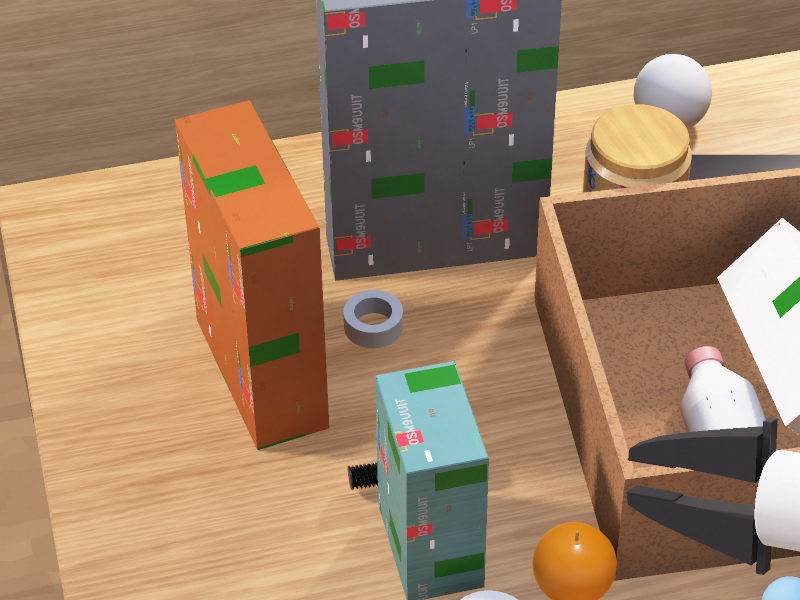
What is the distance between the box near column 255, row 272 and the ball near column 675, row 87, measured point to point? Use centimetres. Number only.

53

In this picture, how far from the camera is the box near column 255, row 272? Use centimetres. Number only.

154

i need the depth for the ball near column 675, row 87
Use centimetres. Number only.

190

Need depth of the spot at pixel column 252, row 225 from the camera. Use centimetres. Number only.

154

Please tell me the depth of the spot at pixel column 286, row 478 as seen from the camera. Use centimetres. Number only.

166

